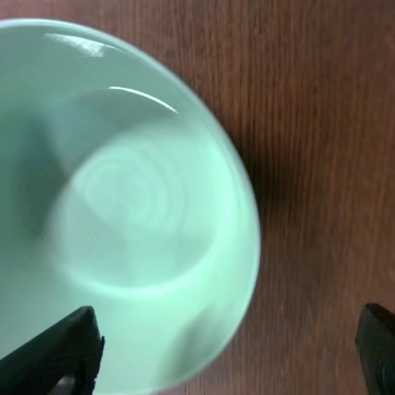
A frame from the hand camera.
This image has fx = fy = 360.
The in-plane displacement between the gripper axis and the mint bowl located at x=68, y=188 amounts to 7 cm left and 1 cm up.
